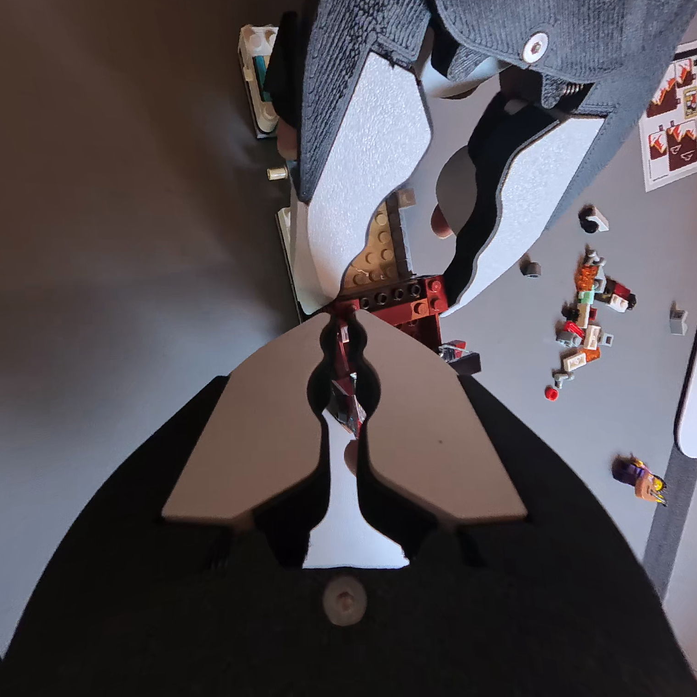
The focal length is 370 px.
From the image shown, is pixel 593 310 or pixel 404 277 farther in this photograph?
pixel 593 310

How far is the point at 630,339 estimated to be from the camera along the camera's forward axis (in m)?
0.273

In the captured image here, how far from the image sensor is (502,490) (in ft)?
0.225

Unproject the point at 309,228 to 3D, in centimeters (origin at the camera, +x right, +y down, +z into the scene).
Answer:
(-1.2, -3.8, 11.4)

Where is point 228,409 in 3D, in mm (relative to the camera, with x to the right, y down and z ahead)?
(-28, 14, 86)

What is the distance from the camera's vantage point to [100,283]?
15.1cm

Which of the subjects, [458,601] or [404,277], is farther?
[404,277]

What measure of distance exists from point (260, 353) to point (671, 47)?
0.456 ft

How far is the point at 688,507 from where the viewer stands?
334 mm

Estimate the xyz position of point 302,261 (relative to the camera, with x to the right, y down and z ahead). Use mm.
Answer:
(-16, -31, 127)

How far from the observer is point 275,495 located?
2.65 inches

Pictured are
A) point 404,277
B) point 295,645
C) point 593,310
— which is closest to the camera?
point 295,645

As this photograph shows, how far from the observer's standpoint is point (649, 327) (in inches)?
10.94

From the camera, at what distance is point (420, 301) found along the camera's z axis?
0.158 meters

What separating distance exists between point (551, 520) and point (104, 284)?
171 mm

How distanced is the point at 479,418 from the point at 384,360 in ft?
0.097

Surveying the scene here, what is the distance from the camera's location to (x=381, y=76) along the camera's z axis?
0.088 m

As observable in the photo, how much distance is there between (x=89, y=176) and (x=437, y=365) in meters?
0.152

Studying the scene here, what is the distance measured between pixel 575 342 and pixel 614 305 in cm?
5.0

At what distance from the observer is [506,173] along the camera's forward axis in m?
0.116

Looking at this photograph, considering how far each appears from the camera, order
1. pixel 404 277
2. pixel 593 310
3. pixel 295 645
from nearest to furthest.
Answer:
pixel 295 645 < pixel 404 277 < pixel 593 310
